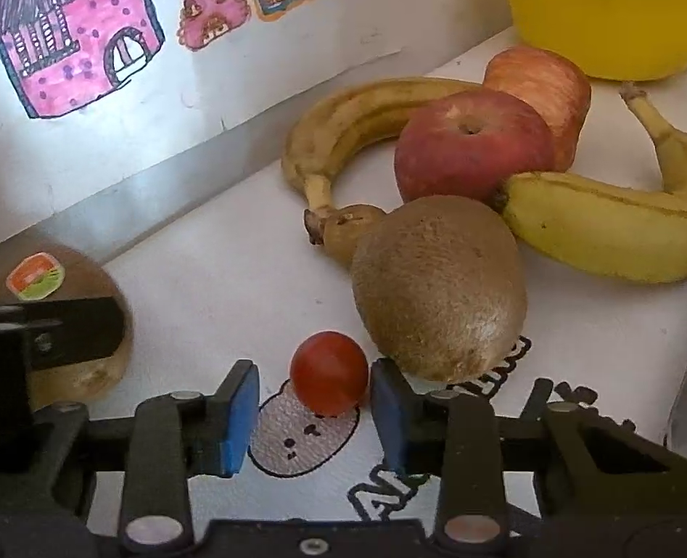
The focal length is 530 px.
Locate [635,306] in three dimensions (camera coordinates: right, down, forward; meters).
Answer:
(0.113, 0.012, 0.189)

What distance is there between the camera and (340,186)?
10.86 inches

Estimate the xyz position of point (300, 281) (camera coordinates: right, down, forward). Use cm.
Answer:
(-1.7, 0.1, 22.2)

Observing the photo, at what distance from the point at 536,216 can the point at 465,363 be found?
54 mm

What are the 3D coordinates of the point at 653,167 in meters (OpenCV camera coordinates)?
(0.174, -0.059, 0.263)

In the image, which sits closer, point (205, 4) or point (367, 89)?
point (205, 4)

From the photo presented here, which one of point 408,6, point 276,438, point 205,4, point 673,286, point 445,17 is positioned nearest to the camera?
point 276,438

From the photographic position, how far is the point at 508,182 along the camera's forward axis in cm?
17.1

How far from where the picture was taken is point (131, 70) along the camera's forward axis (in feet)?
0.71

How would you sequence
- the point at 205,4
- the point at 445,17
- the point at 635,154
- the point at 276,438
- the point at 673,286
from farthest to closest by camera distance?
the point at 445,17
the point at 635,154
the point at 205,4
the point at 673,286
the point at 276,438

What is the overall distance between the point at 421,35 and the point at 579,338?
292mm

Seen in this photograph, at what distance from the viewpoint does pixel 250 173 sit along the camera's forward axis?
0.30 metres

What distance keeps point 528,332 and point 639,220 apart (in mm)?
57

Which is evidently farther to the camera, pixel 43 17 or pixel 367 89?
pixel 367 89

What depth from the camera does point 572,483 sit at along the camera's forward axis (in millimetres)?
67

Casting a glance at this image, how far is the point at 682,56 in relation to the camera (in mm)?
320

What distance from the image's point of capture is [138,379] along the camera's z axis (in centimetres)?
18.7

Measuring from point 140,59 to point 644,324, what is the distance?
0.778 feet

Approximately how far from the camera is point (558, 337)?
184 millimetres

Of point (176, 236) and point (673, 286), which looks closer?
point (673, 286)

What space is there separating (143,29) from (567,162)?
21.0 cm

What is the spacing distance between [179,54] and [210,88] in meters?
0.03

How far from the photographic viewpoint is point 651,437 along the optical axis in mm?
146
